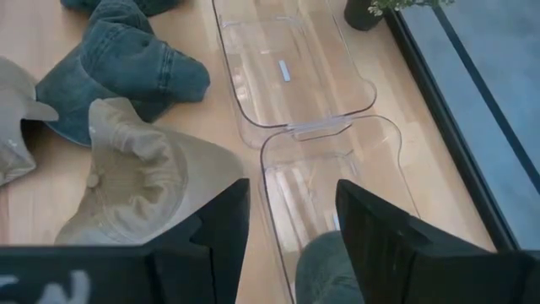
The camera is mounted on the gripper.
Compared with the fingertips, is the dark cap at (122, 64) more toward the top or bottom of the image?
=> Top.
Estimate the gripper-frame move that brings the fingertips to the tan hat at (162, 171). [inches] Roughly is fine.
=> 5 inches to the left, 3 inches down, 7 inches forward.
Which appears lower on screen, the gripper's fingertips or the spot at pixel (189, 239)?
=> The spot at pixel (189, 239).
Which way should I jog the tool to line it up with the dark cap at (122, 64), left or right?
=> Left.
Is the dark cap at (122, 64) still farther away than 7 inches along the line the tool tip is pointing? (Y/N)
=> Y.
